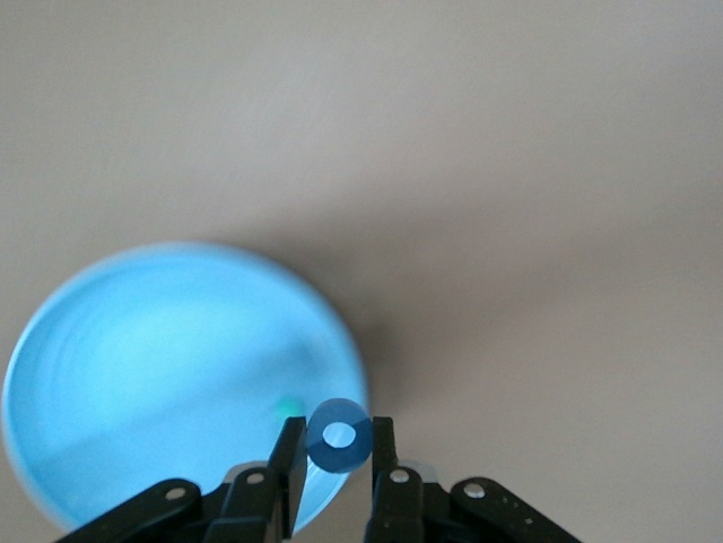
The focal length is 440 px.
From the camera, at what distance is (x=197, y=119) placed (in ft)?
0.779

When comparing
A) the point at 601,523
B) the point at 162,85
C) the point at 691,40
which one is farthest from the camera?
the point at 601,523

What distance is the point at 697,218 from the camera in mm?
287

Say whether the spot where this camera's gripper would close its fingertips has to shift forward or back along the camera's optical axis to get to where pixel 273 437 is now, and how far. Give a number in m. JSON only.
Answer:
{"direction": "forward", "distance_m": 0.111}

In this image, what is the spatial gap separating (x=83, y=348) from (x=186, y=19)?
7.47 inches

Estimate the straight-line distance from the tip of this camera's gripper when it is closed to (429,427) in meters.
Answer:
0.147

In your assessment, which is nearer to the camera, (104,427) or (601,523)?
(104,427)

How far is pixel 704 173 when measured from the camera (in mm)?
280

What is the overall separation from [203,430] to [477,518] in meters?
0.215

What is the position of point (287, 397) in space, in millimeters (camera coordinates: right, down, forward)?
(-48, 75, 271)

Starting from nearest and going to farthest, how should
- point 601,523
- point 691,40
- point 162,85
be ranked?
point 162,85 < point 691,40 < point 601,523

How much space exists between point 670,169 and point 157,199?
314mm

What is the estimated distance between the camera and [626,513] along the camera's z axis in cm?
33.2

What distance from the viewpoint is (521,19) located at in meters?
0.246

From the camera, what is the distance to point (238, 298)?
255 millimetres

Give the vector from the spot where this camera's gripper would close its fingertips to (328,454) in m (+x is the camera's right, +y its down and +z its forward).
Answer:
(-0.002, -0.002, -0.017)

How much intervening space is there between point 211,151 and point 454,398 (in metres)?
0.216

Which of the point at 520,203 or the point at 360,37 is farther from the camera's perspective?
the point at 520,203

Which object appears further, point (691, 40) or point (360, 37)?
point (691, 40)

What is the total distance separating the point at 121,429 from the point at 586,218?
31.7 cm

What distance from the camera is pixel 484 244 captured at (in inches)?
10.74

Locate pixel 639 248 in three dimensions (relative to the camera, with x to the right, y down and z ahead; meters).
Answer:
(0.181, -0.018, 0.286)

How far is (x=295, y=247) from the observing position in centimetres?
25.9

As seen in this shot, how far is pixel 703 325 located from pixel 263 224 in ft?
1.009

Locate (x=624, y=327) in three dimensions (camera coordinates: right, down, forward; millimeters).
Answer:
(177, 35, 297)

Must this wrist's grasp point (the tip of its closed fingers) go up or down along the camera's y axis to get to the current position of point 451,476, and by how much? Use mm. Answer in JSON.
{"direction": "down", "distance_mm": 79}

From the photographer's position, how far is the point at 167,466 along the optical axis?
0.271 m
